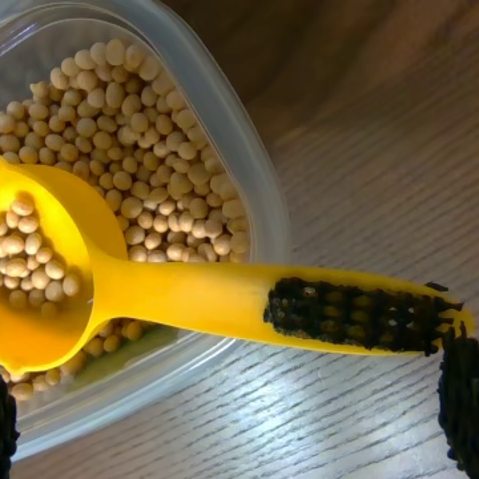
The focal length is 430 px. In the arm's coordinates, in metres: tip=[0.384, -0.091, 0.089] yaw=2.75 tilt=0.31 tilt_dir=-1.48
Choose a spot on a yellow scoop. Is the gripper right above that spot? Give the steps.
Yellow scoop: pixel (197, 297)
Spot straight below the gripper: (226, 341)
Gap right in the picture ≈ -0.007 m
Gap up in the picture ≈ 0.014 m
Picture right, in the arm's axes = (cos(yaw), sin(yaw)) = (cos(2.75), sin(2.75)) = (-0.924, 0.382)
Picture up, in the arm's axes = (-sin(yaw), cos(yaw)) = (-0.382, -0.924)
Move = gap right · picture right + gap up · picture up = -0.007 · (-0.924, 0.382) + 0.014 · (-0.382, -0.924) = (0.001, -0.016) m
Target = tip + move = (0.384, -0.091) + (0.001, -0.016) = (0.385, -0.107) m
Distance to move = √(0.001² + (-0.016)²) = 0.016 m
Lined up (within 0.02 m)? 0.016 < 0.02, so yes
